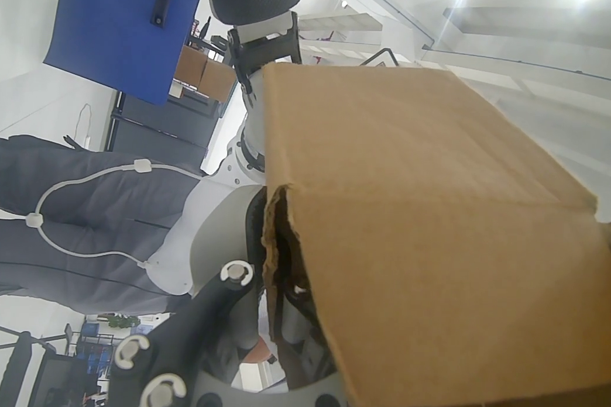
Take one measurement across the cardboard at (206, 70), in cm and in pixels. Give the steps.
Actual size: about 8.1 cm
Endpoints: (196, 89), (212, 60)
Size in pixels = sqrt((212 - 196)^2 + (89 - 60)^2) = 33 px
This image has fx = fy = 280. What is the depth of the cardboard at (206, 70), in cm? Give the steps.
Depth = focal length * actual size / size in pixels = 280 * 8.1 / 33 = 68.7 cm
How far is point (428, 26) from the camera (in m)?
5.005
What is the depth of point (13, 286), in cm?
64.7
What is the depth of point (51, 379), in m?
1.765
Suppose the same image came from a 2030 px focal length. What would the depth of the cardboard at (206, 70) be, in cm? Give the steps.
Depth = focal length * actual size / size in pixels = 2030 * 8.1 / 33 = 498.3 cm
